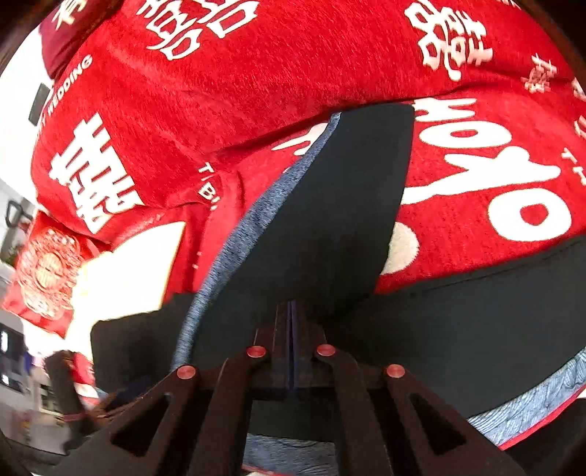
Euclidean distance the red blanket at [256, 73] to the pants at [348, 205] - 10.5 inches
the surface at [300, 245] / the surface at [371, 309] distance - 3.3 inches
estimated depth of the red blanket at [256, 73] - 10.8 inches
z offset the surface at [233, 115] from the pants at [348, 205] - 4.9 inches
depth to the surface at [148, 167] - 16.6 inches
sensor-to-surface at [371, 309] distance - 5.9 inches
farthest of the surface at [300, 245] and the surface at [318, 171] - the surface at [318, 171]
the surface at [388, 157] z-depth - 8.9 inches
